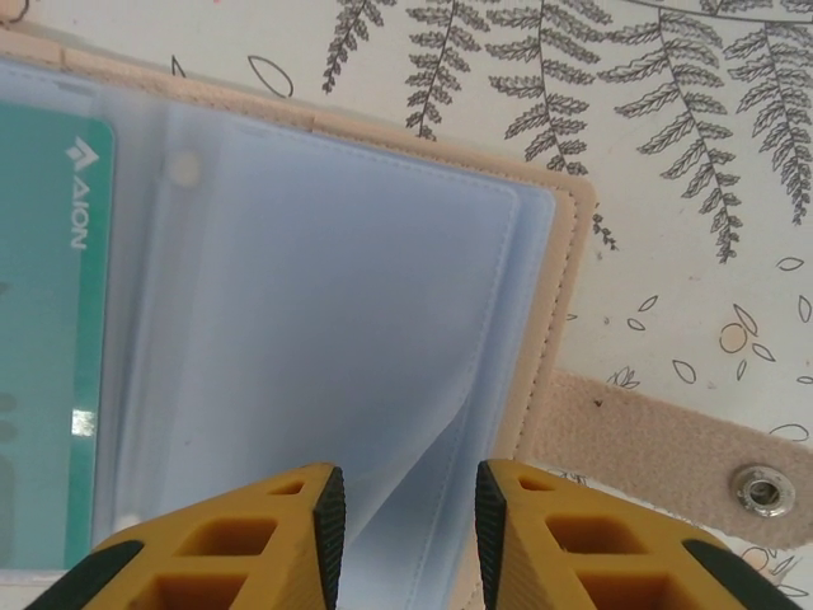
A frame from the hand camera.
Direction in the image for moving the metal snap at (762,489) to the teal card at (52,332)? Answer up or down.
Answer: up
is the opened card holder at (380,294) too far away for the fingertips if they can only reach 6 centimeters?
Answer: No.
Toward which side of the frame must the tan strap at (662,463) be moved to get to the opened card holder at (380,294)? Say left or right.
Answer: left
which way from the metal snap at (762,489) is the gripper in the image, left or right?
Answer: left
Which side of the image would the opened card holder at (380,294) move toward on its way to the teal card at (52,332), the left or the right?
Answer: left
